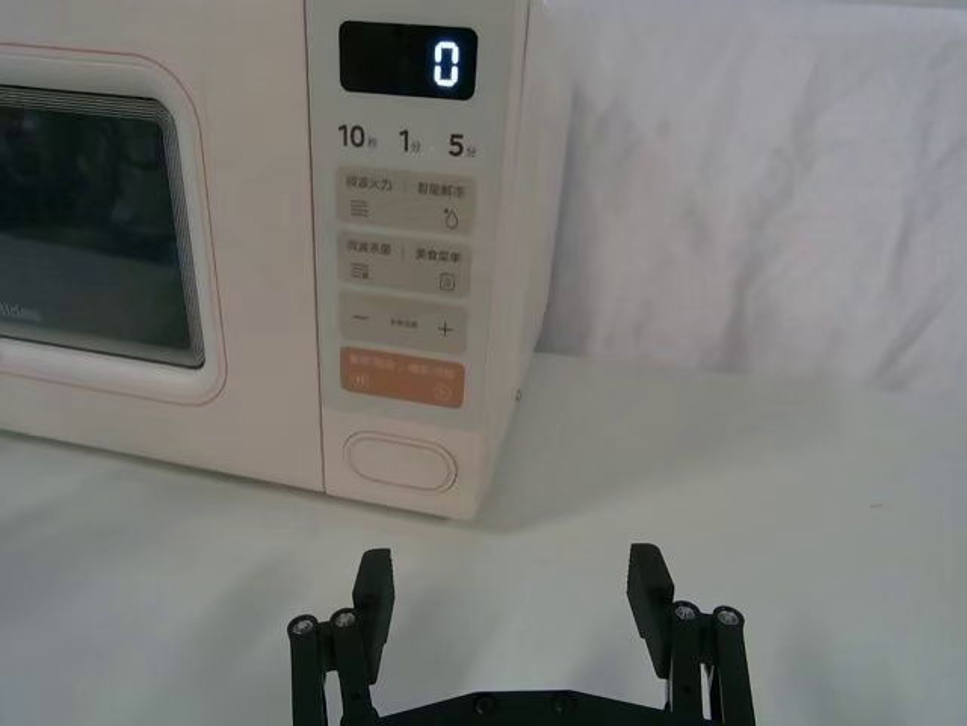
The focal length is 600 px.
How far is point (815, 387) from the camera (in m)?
0.513
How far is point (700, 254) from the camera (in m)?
0.564
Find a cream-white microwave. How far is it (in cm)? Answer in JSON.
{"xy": [280, 207], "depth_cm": 25.1}
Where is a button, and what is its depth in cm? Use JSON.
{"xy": [417, 465], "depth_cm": 29.0}
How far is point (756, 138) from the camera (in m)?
0.520
